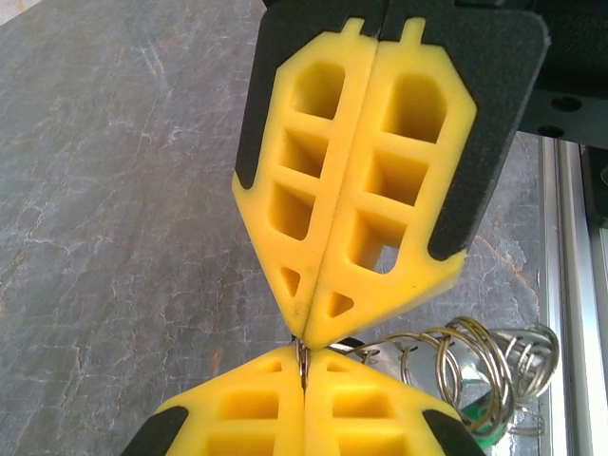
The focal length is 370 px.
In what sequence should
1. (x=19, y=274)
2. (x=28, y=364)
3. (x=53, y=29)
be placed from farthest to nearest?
(x=53, y=29), (x=19, y=274), (x=28, y=364)

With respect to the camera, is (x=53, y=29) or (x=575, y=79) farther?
(x=53, y=29)

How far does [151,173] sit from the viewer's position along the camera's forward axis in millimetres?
339

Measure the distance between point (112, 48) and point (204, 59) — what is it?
13.1 cm

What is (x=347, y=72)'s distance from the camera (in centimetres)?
7.0

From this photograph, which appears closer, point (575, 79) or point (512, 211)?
point (575, 79)

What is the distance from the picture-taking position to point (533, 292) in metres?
0.252

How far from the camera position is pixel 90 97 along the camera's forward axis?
1.358 ft

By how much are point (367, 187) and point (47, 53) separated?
57.0 cm

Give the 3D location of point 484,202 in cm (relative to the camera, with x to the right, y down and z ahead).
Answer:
(3.1, -0.4, 6.3)

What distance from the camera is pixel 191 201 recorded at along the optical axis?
1.036ft

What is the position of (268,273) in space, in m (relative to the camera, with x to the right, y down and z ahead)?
(-0.007, 0.010, 0.084)

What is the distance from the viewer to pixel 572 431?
0.680ft

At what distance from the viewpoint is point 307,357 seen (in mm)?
85

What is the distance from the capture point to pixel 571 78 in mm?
87

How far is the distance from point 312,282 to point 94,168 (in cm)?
33.6

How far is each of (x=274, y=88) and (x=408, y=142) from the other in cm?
3.1

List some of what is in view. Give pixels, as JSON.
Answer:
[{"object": "keyring", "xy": [475, 366]}]
